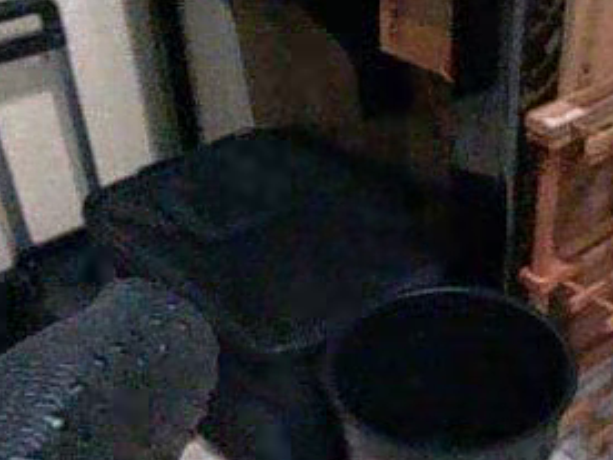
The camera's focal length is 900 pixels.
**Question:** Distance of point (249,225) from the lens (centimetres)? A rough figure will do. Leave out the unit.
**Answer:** 111

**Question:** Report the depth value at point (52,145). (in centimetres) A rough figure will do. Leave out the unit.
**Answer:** 136

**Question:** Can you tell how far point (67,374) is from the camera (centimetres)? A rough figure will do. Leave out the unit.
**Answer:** 8

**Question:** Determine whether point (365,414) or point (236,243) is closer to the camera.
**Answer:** point (365,414)

